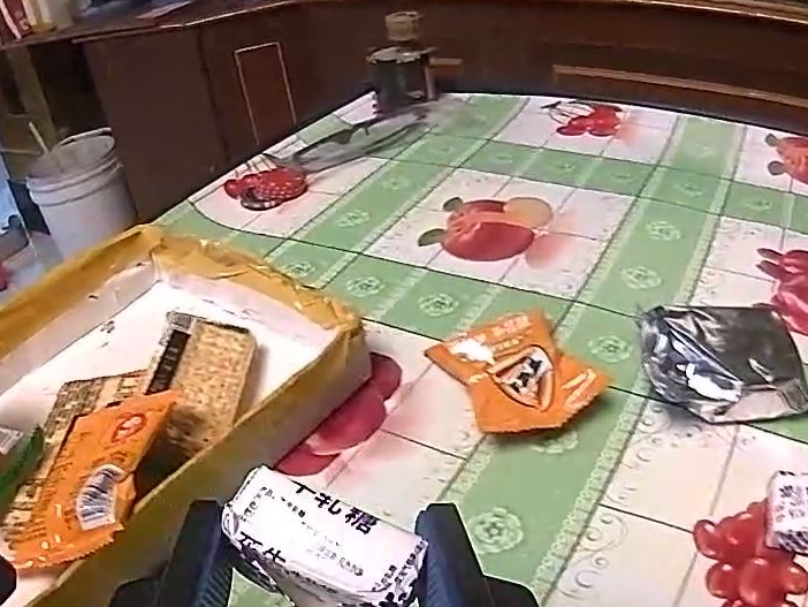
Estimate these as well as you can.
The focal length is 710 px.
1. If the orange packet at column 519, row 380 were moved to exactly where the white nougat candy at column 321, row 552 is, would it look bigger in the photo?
yes
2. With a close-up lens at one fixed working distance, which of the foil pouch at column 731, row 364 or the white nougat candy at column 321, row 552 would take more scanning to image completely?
the foil pouch
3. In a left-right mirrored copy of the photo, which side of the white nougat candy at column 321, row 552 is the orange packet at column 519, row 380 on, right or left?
left
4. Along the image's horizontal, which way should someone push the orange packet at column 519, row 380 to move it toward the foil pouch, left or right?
right
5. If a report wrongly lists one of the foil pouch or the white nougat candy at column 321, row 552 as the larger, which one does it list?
the white nougat candy
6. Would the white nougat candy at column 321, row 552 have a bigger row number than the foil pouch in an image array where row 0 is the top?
yes
